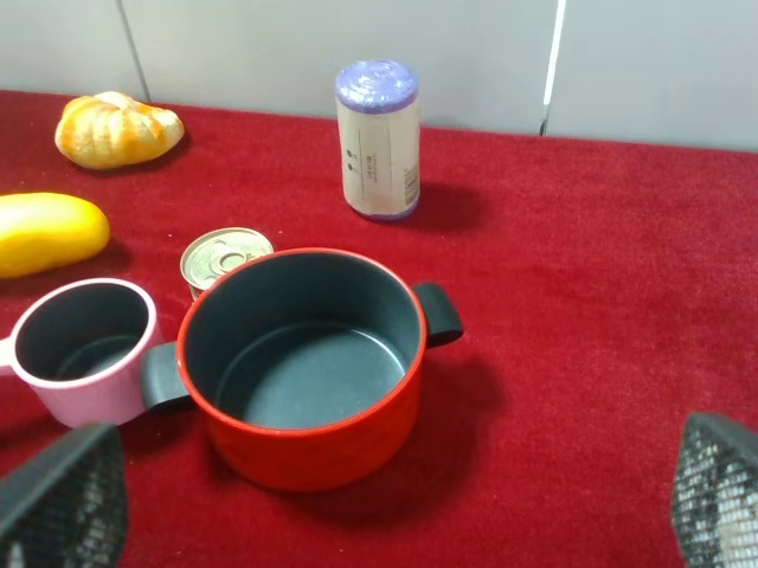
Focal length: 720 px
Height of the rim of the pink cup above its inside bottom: 0.05 m
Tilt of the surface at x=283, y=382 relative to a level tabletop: 1°
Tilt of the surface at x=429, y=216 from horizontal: 0°
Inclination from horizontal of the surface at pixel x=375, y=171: 89°
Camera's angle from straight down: 45°
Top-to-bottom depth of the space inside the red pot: 0.07 m
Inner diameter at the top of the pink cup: 0.08 m
